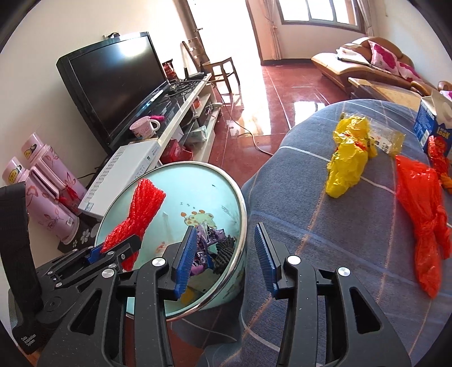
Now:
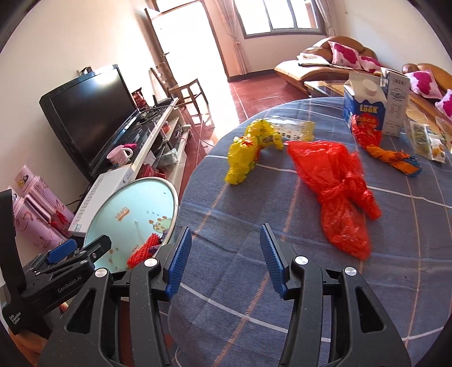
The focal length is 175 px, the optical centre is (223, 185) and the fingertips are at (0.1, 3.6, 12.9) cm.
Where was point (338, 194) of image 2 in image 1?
[432, 230]
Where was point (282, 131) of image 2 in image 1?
[371, 135]
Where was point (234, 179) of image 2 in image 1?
[340, 191]
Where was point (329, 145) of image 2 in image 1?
[427, 170]
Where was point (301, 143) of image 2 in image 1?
[405, 160]
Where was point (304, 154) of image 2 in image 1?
[411, 176]
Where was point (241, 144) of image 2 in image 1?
[356, 146]
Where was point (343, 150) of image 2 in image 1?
[435, 177]
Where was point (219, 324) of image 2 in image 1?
out of view
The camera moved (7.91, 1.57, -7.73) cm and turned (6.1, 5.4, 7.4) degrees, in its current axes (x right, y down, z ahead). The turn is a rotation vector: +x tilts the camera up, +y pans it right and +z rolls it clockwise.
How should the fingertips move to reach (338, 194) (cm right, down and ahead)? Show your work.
Same point in image 1: (432, 230)
Lens distortion: too large to triangulate
Depth by eye: about 15.9 cm
Right of the camera: about 12.4 cm
Down from the camera: about 1.0 cm
From the fingertips = (right, down, depth) - fingertips = (12.4, 1.0, 15.9) - (0.1, 3.6, 12.9) = (12.3, -2.6, 3.0) cm
Would the fingertips close on that exact spot? no
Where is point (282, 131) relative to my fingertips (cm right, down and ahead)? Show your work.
Same point in image 1: (371, 135)
Lens distortion: too large to triangulate
Depth by eye: about 27.3 cm
Right of the camera: about 9.9 cm
Down from the camera: about -9.0 cm
From the fingertips = (right, down, depth) - fingertips = (9.9, -9.0, 27.3) - (0.1, 3.6, 12.9) = (9.8, -12.6, 14.4) cm
Would the fingertips close on that exact spot? no
